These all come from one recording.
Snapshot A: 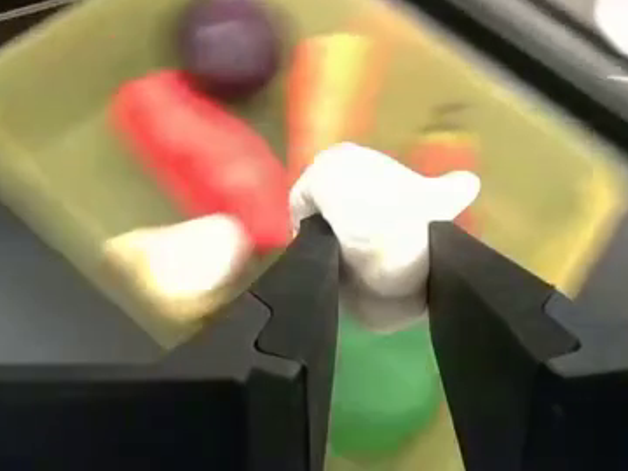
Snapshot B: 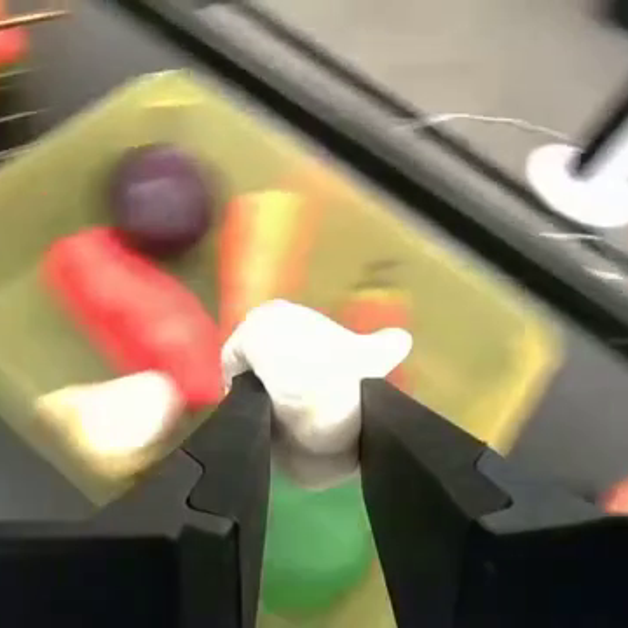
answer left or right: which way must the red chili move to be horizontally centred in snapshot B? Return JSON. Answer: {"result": "right"}
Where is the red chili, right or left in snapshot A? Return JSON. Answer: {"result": "left"}
